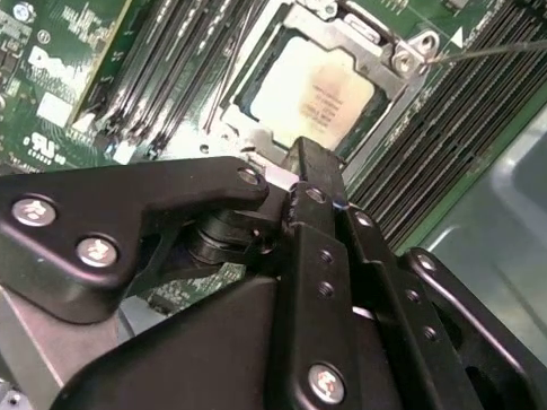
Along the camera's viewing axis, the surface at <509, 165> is twenty-one centimetres out.
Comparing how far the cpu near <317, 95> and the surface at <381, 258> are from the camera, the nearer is the surface at <381, 258>.
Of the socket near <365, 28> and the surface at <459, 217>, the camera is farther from the surface at <459, 217>.
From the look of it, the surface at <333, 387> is six centimetres from the camera.
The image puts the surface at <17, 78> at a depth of twenty centimetres.
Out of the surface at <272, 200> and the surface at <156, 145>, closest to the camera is the surface at <272, 200>.
